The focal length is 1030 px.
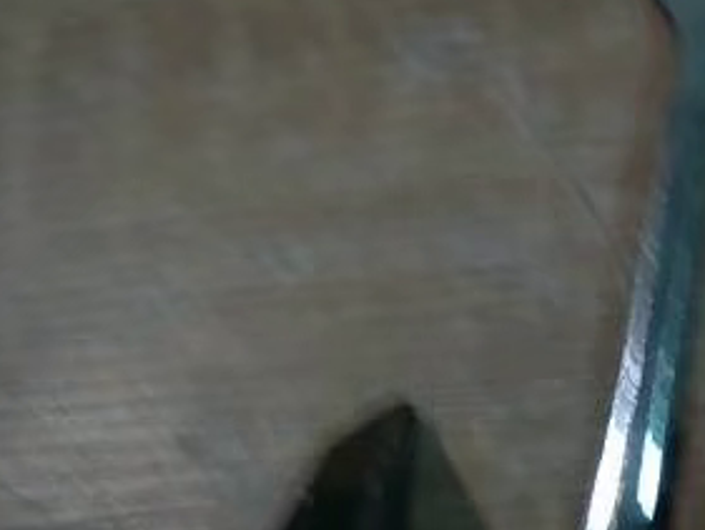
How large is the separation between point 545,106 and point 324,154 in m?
0.03

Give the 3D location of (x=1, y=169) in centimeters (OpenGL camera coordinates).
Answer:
(-4.3, 1.2, -13.4)

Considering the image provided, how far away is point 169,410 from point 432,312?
0.103 feet

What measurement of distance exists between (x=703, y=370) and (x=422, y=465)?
3.3cm

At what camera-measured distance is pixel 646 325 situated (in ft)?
0.36

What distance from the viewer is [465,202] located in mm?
121

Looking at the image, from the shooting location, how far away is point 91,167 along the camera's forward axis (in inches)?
5.21

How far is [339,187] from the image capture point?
4.92 inches

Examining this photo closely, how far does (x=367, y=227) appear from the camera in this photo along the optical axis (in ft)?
0.40

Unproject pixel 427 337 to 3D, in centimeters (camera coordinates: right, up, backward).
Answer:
(0.9, -0.8, -11.5)

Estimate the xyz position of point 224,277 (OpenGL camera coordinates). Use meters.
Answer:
(-0.015, -0.002, -0.123)

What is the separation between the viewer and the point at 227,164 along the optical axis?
0.13 m

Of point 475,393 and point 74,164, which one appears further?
point 74,164

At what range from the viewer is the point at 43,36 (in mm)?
142

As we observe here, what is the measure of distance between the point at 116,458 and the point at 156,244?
1.01 inches

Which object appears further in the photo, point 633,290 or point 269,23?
point 269,23

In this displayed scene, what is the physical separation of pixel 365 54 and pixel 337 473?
0.06 m

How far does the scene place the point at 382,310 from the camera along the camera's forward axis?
0.12 meters

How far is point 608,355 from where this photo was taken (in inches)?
4.34

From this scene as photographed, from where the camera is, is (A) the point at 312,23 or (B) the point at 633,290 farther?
(A) the point at 312,23
